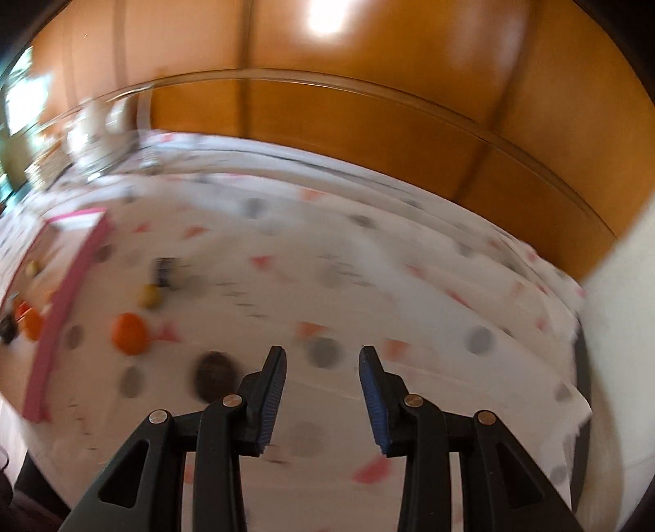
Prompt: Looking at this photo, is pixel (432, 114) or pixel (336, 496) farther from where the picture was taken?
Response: pixel (432, 114)

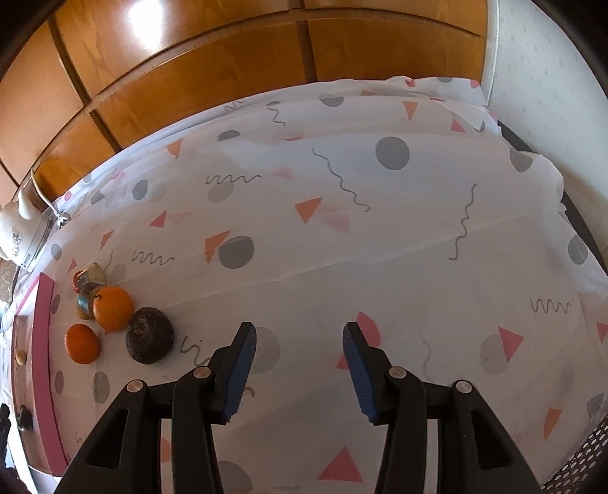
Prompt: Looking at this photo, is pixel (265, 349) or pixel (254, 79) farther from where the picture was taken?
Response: pixel (254, 79)

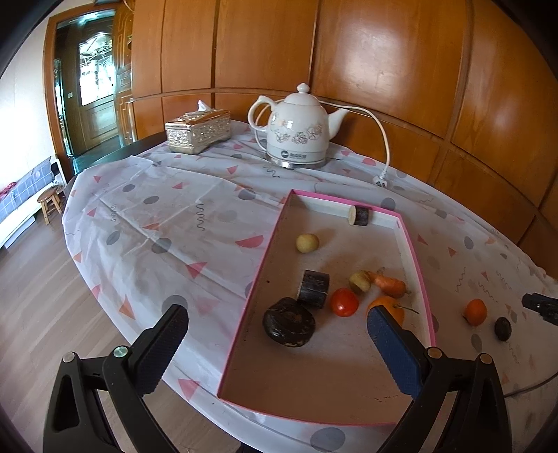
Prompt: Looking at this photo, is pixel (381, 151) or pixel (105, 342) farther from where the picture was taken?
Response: pixel (381, 151)

